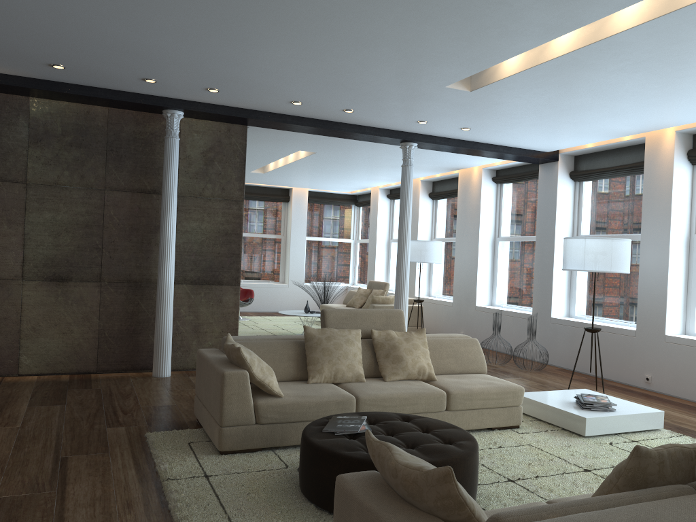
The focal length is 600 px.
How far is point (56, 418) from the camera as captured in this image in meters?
4.82

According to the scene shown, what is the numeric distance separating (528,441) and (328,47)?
3429mm

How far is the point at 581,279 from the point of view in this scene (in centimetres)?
850

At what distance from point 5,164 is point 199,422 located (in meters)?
3.52

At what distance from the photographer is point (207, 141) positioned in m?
6.98

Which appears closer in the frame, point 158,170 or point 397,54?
point 397,54

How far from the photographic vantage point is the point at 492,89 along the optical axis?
5543mm

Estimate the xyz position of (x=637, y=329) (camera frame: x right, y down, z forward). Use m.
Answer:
(3.47, 0.83, 7.21)

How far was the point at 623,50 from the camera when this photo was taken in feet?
14.5

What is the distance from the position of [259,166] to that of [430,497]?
9.73m

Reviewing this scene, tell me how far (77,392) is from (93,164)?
243 cm

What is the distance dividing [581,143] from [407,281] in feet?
9.36

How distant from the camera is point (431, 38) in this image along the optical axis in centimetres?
434

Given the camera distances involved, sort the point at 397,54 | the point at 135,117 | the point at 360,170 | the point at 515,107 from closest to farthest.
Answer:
the point at 397,54, the point at 515,107, the point at 135,117, the point at 360,170

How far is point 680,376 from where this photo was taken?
21.9 ft

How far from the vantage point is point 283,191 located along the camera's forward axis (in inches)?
578

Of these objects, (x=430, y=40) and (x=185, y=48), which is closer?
(x=430, y=40)

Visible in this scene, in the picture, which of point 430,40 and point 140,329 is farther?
point 140,329

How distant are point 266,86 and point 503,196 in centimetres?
562

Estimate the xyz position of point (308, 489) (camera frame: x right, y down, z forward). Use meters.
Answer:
(-0.22, 1.27, 3.34)

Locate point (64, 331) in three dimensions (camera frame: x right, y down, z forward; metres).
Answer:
(-3.02, 0.75, 6.42)

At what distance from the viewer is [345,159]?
389 inches

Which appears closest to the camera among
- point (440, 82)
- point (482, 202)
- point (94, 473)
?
point (94, 473)
